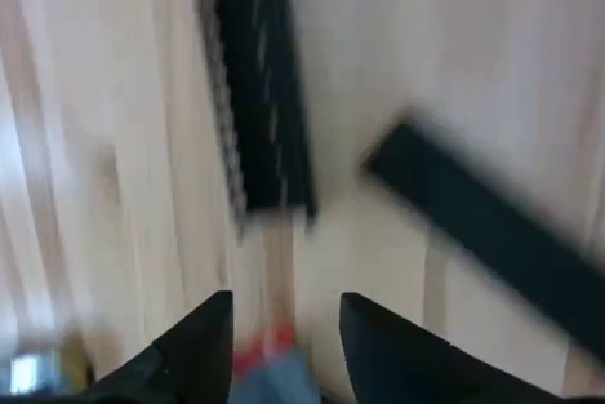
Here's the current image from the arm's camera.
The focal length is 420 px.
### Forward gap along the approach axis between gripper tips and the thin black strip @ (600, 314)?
Approx. 0.136 meters

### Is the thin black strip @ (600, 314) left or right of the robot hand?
Right

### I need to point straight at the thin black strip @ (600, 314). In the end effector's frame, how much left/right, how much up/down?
Right by 0.214 meters, then down by 0.082 meters

